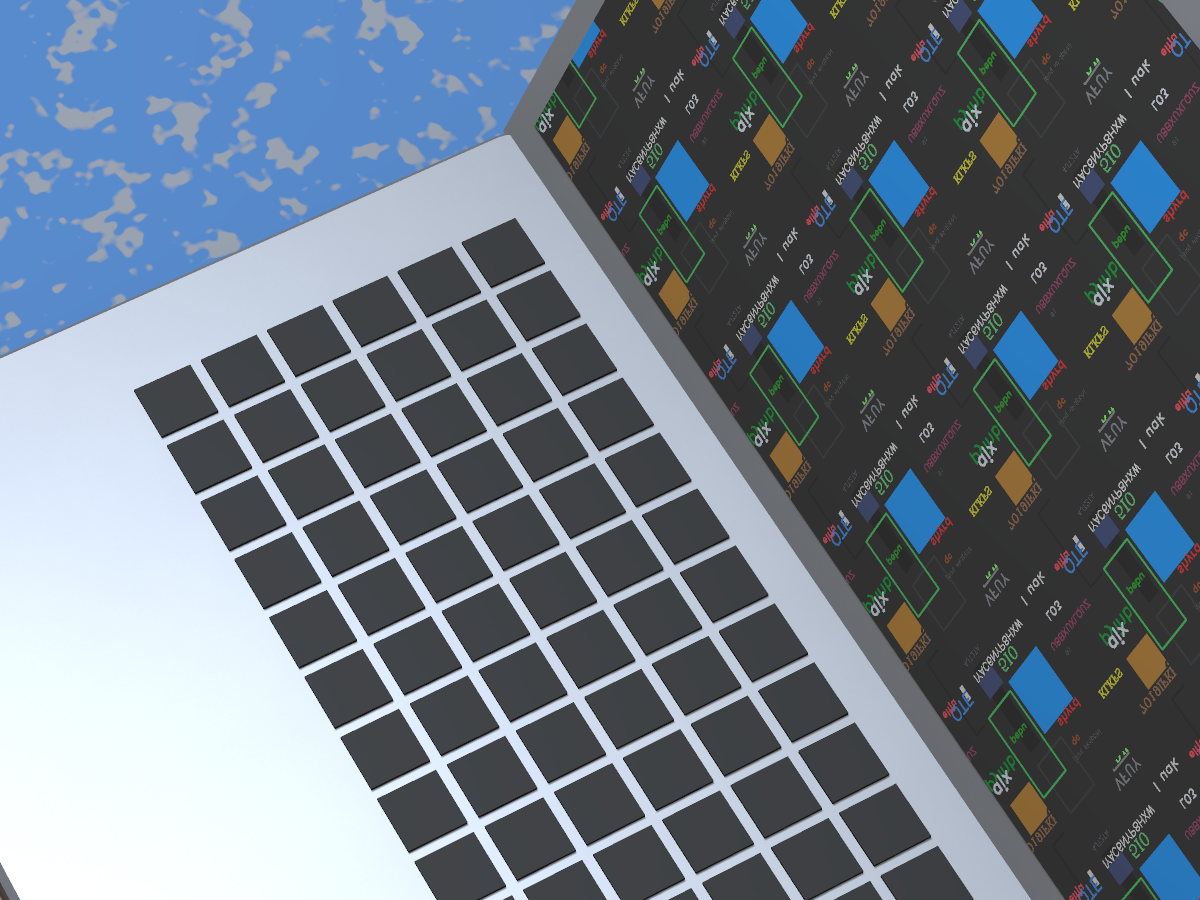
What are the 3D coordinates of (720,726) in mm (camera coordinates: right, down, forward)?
(29, 67, 953)

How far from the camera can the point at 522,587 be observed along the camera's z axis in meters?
0.97

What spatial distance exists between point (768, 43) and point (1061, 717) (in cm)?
18.2

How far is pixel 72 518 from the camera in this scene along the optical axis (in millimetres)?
983

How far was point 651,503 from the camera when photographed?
988mm

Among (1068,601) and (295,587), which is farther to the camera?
(295,587)

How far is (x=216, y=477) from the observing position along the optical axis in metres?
0.99

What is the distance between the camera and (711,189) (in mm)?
987

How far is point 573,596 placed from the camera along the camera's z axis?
3.189 ft

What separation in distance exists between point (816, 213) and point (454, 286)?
0.11 metres

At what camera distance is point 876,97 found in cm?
93.7

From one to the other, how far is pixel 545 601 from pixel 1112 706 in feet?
0.49

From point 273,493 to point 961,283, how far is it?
18.6 centimetres

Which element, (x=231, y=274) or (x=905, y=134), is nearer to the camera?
(x=905, y=134)

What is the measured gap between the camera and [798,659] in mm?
965

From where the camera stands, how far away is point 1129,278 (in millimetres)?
881

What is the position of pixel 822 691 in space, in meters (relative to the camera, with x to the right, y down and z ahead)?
(0.054, 0.059, 0.959)

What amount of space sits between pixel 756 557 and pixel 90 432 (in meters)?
0.17

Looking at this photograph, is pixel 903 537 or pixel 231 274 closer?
pixel 903 537

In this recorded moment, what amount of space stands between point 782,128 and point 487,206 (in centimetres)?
10.4

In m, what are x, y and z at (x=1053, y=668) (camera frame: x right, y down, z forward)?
(0.106, 0.051, 0.915)
